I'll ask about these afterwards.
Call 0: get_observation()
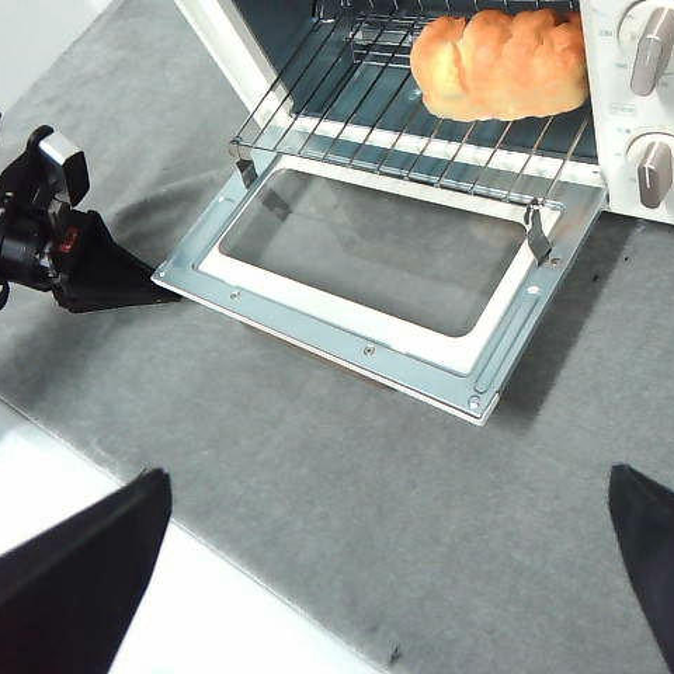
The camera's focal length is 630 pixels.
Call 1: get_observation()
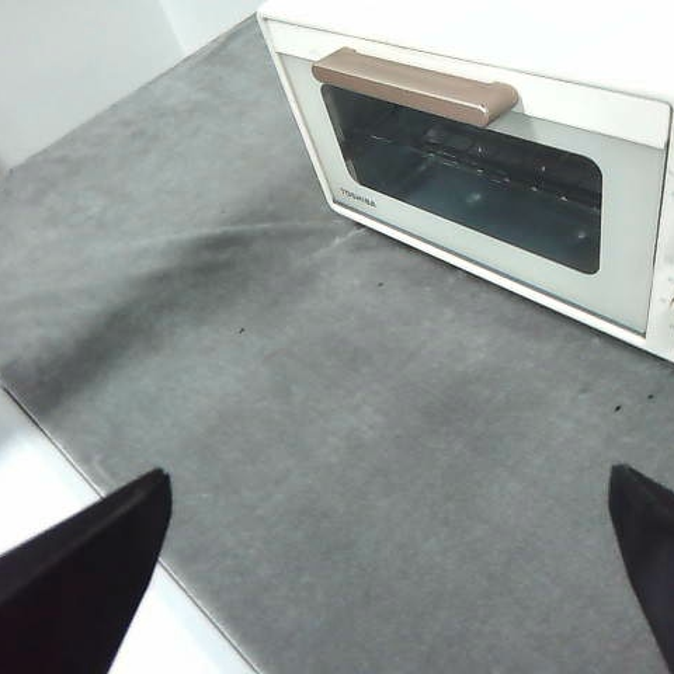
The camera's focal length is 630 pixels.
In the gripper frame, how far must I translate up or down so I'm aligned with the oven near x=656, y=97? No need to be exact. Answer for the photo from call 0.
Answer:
up 68 millimeters
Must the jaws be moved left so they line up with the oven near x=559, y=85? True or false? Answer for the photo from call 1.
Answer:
false
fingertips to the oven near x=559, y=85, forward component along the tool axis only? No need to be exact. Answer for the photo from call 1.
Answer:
227 millimeters
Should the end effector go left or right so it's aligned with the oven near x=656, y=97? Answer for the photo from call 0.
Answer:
right
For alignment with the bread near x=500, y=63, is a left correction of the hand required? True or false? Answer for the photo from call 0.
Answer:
false
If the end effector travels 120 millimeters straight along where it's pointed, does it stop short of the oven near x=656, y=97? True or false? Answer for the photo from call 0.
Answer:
true
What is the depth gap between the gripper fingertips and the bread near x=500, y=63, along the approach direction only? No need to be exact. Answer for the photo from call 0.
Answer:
267 millimeters
